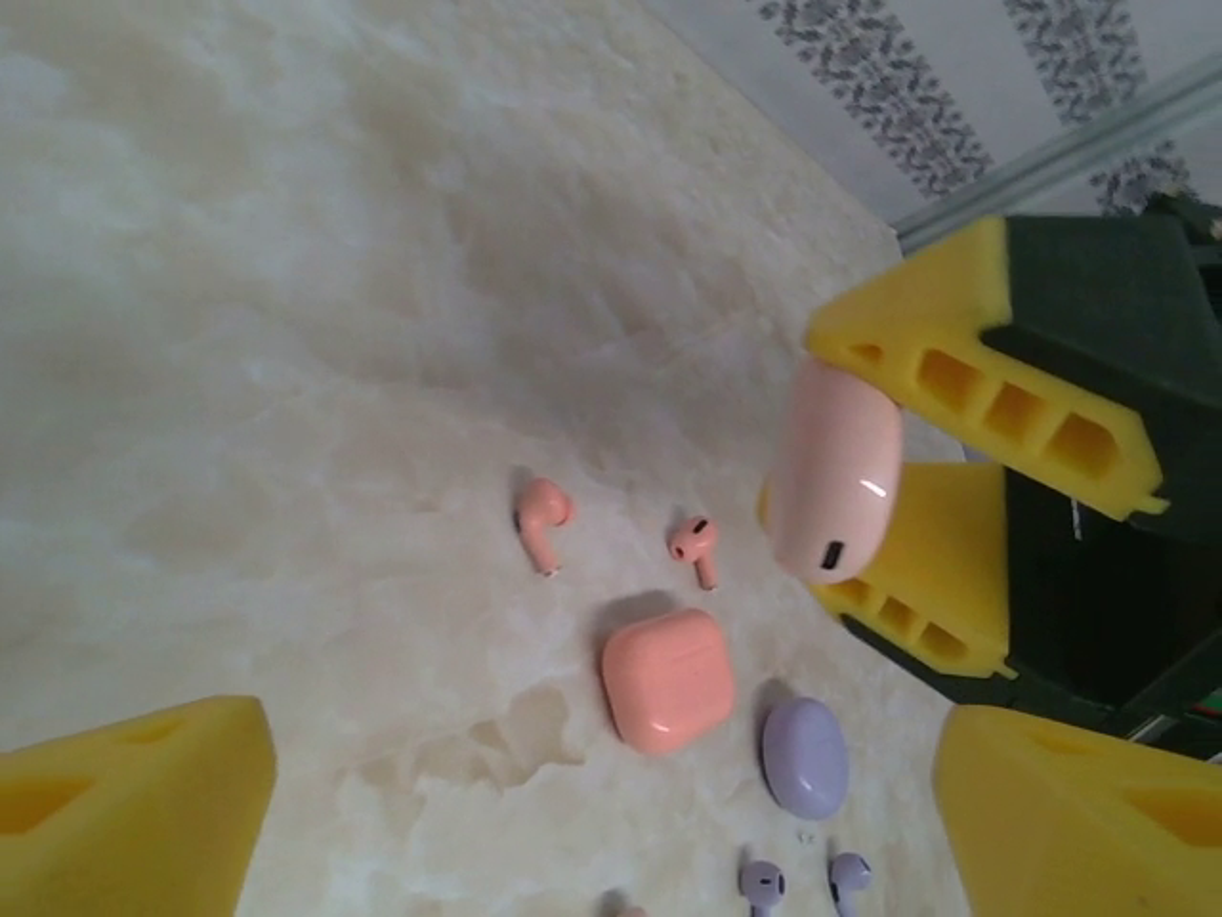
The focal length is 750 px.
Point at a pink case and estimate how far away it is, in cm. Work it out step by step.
Position in the image: (669, 677)
Edge pixels: (652, 620), (687, 741)
Size in the image = sqrt((687 - 652)**2 + (741 - 620)**2) = 126 px
Physical size ~ 4.3 cm
Distance from the camera = focal length * physical size / size in the image = 750 * 4.3 / 126 = 25.6 cm
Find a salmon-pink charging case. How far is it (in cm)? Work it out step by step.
Position in the image: (833, 482)
Edge pixels: (808, 582), (860, 378)
Size in the image = sqrt((860 - 808)**2 + (582 - 378)**2) = 211 px
Physical size ~ 4.1 cm
Distance from the camera = focal length * physical size / size in the image = 750 * 4.1 / 211 = 14.6 cm
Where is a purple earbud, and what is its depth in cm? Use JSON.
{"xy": [760, 883], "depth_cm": 27.6}
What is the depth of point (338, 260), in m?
0.235
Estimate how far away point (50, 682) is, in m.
0.148
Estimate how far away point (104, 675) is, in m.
0.155
